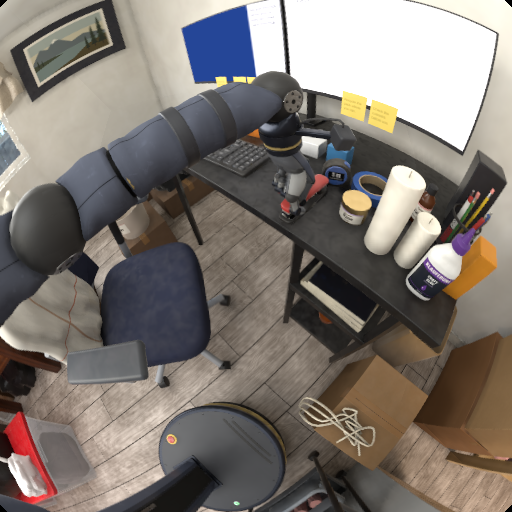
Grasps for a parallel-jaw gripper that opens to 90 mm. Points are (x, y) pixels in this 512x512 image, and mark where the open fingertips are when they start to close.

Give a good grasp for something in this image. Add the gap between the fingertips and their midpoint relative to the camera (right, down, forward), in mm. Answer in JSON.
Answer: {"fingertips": [[381, 180], [424, 204]], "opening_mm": 80, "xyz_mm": [229, -100, 270]}

